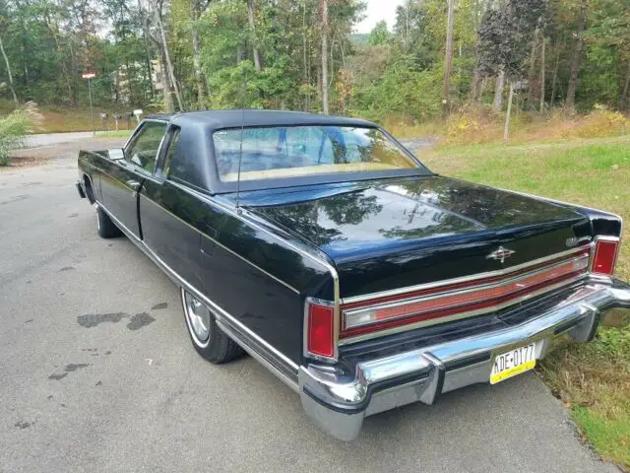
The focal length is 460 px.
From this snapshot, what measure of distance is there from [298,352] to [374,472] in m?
0.69

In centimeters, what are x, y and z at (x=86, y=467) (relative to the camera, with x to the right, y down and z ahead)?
(-105, 106, 211)

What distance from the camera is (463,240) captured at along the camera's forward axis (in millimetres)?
2045

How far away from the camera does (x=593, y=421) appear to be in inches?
91.0

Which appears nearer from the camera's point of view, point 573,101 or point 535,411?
point 535,411

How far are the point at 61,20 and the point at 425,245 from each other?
5270 cm

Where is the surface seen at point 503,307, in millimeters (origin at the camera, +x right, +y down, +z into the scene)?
(932, 353, 2273)

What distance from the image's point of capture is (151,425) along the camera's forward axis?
2.39 m

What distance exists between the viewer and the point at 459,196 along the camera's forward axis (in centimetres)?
276

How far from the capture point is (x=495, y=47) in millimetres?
14836

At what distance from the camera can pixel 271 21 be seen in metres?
24.1

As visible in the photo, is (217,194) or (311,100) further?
(311,100)

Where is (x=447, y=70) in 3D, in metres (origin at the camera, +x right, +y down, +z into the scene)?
(6.32, -7.92, 21.97)

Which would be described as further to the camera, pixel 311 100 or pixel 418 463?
pixel 311 100

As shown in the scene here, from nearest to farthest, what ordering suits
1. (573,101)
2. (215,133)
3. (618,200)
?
(215,133), (618,200), (573,101)

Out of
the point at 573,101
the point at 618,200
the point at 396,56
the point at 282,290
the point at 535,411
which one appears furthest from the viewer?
the point at 396,56

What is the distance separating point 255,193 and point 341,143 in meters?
0.98

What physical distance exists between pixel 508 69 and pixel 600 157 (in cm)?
716

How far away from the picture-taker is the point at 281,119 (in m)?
3.40

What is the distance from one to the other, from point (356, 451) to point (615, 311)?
5.18 feet

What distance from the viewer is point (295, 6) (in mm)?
29594

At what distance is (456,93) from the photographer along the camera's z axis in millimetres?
29234

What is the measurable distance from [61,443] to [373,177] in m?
2.36
